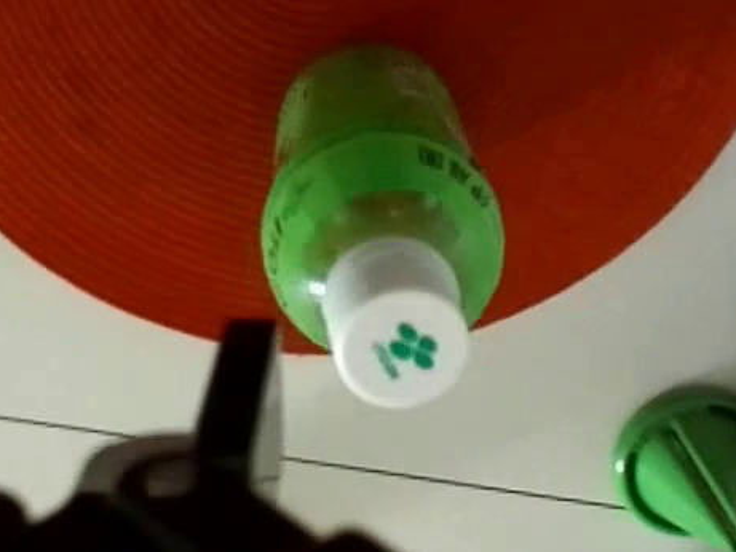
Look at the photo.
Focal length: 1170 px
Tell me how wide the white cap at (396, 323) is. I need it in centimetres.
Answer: Somewhere near 3.1 cm.
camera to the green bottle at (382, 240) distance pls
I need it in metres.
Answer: Close to 0.286 m.
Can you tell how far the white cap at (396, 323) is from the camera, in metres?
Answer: Its depth is about 0.262 m.
